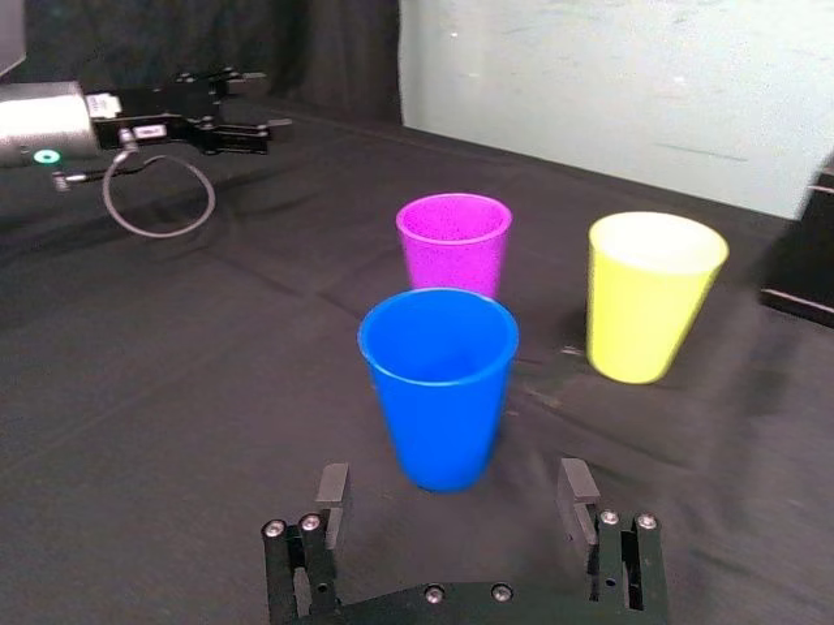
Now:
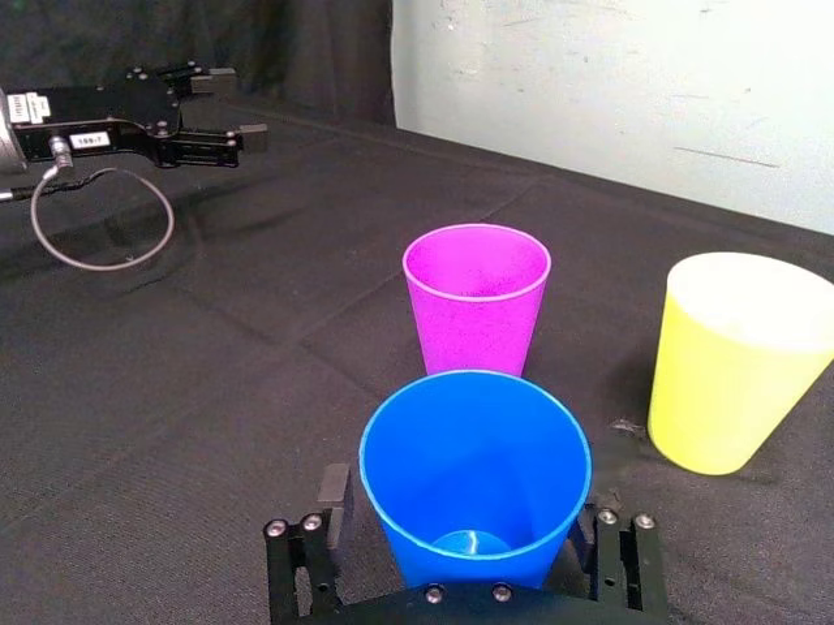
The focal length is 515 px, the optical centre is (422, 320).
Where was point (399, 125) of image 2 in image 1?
[405, 124]
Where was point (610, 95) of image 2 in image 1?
[597, 96]
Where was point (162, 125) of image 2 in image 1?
[207, 119]
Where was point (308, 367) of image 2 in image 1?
[325, 311]
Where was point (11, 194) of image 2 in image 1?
[83, 176]
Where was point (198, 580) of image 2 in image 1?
[246, 447]
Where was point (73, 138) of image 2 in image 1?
[137, 130]
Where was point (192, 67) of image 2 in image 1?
[228, 71]
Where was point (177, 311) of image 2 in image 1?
[218, 272]
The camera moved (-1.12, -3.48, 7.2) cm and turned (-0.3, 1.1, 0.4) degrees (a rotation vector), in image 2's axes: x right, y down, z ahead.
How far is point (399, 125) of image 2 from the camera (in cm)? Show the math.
In image 1: (405, 124)
Lens distortion: small
With the camera's turn undone = (405, 124) rotated by (0.3, -1.1, -0.4) degrees = (394, 121)
Disparity in x = 394 - 399 = -5 px, too small to triangulate
Estimated depth: about 100.0 cm
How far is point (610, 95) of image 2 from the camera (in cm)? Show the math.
In image 1: (597, 96)
Lens distortion: small
With the camera's turn undone = (597, 96) rotated by (0.3, -1.1, -0.4) degrees = (585, 93)
Disparity in x = 585 - 610 = -25 px
Pixels from centre = 585 - 422 = 163 px
Depth = (focal length * move right - pixels from centre * move ahead) / disparity = (515 * (-1.12) - 163 * 7.2) / (-25) = (-576.8 - 1173.6) / (-25) = -1750.4 / (-25) = 70.0 cm
